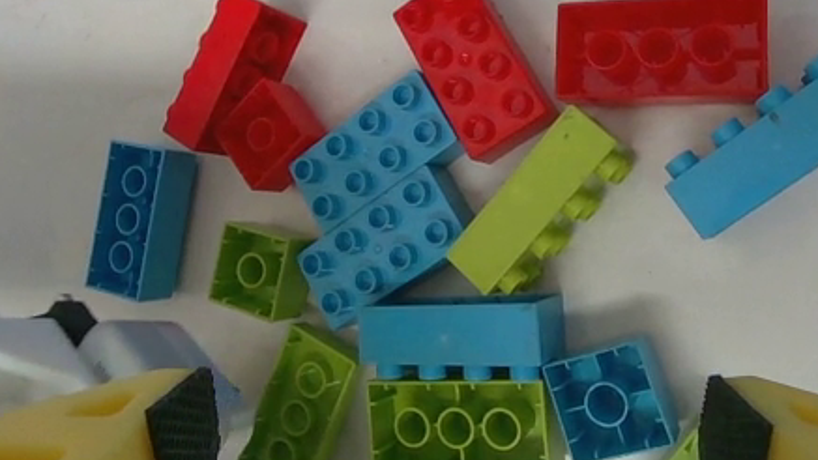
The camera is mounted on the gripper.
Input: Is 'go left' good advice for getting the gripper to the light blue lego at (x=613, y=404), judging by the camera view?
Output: No.
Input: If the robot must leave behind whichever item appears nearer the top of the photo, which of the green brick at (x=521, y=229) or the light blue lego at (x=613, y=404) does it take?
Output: The light blue lego.
